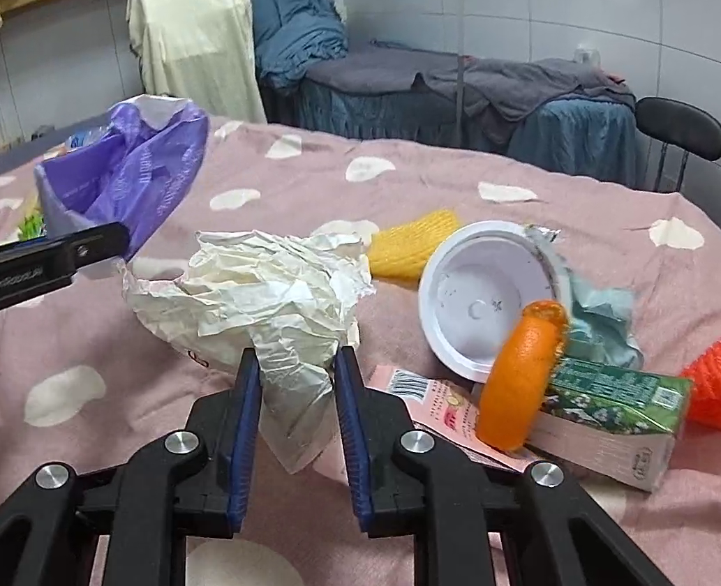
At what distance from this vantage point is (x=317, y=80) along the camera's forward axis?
5.299 feet

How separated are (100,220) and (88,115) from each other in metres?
2.288

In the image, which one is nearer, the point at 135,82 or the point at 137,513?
the point at 137,513

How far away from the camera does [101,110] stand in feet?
6.038

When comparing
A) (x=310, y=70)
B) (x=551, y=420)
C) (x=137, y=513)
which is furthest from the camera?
(x=310, y=70)

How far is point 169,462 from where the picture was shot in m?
0.069

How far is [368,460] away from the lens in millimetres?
79

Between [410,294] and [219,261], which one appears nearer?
[219,261]

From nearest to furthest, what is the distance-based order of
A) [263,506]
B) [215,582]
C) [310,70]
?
[215,582] < [263,506] < [310,70]

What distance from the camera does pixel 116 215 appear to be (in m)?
0.178

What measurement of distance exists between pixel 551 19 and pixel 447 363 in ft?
5.472

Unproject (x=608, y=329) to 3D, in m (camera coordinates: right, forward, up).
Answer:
(0.174, 0.263, -0.028)

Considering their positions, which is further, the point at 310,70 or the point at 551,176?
the point at 310,70

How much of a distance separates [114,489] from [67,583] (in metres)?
0.022

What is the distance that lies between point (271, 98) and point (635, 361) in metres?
2.095

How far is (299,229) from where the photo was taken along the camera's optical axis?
1.471 ft

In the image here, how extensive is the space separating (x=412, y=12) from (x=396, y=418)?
2587 millimetres

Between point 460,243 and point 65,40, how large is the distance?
235.8cm

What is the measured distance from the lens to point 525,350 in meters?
0.209

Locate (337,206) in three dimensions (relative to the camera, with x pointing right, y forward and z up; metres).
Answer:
(-0.025, 0.485, 0.099)

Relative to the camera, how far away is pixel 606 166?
3.346 feet

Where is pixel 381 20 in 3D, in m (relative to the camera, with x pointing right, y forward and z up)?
(0.192, 2.389, 1.746)

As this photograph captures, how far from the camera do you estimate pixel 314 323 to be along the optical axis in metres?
0.128
